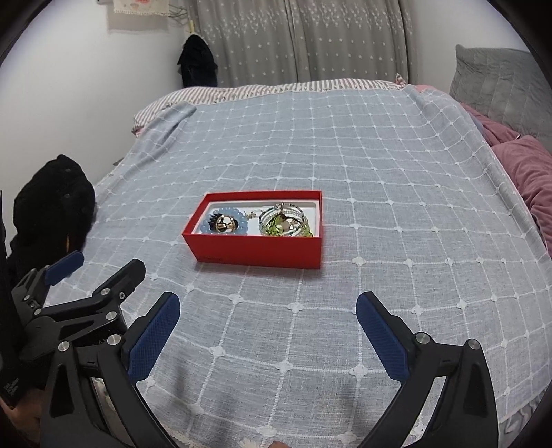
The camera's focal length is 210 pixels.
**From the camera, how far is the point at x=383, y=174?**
~41.0 centimeters

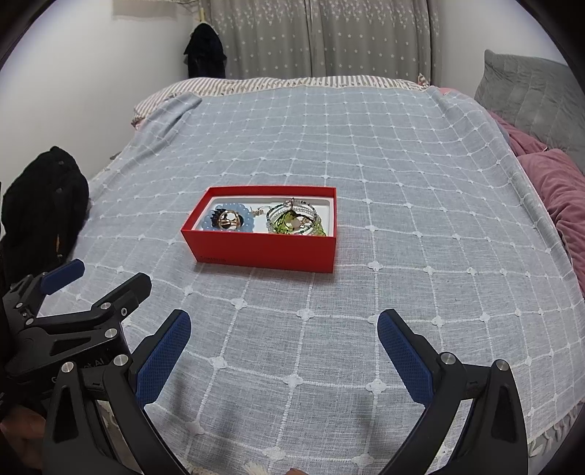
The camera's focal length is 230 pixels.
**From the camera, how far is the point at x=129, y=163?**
~59.3 centimeters

